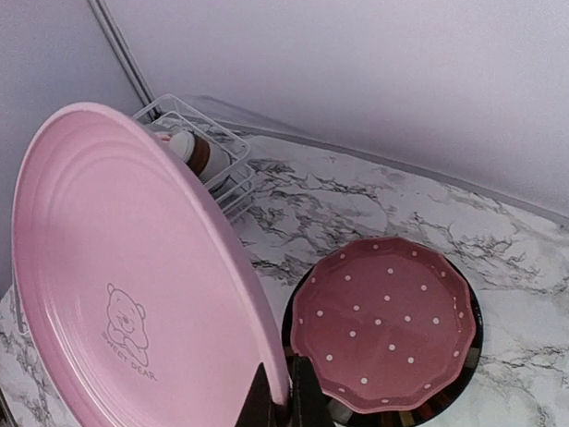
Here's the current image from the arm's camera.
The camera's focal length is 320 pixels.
In this image, the depth of the spot at (81,117) is roughly 4.2 inches.
The spot at (409,317) is at a depth of 12.2 inches.
Seen from the camera, of the spot at (360,78) and the spot at (190,347) the further one is the spot at (360,78).
The camera sees the spot at (160,328) at a depth of 4.8 inches.
